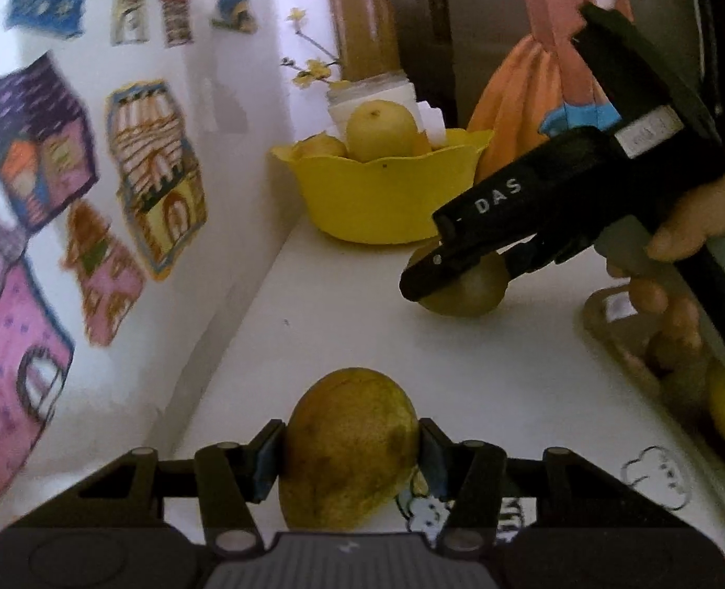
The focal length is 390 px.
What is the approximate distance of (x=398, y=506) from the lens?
14.6 centimetres

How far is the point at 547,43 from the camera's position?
0.535 m

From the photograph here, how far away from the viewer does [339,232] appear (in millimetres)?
354

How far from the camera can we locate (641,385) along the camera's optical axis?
0.595ft

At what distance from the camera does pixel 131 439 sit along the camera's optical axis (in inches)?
5.29

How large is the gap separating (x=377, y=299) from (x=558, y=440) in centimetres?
16.5

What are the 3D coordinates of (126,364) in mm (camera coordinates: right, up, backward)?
(-101, -28, -142)

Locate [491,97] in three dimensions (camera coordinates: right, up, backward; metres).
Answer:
(0.232, 0.358, -0.605)

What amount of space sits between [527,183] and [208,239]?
0.187 metres

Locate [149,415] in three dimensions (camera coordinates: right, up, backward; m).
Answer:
(-0.096, -0.053, -0.150)

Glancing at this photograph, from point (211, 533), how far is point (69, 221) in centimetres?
12.7

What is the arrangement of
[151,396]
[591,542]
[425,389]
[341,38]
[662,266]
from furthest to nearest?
[341,38] → [425,389] → [151,396] → [662,266] → [591,542]

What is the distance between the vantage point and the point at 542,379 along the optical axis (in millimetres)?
203

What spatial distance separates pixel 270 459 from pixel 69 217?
0.386ft

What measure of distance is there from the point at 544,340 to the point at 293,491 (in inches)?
7.38

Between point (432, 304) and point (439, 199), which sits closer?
point (432, 304)

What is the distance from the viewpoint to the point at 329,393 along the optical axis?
129 millimetres

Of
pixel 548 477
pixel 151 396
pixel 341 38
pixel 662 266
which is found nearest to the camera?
pixel 548 477

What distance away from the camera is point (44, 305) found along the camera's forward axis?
102 mm

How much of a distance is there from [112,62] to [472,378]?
254 mm

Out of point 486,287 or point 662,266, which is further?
point 486,287

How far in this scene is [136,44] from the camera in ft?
0.485

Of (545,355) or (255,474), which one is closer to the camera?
(255,474)
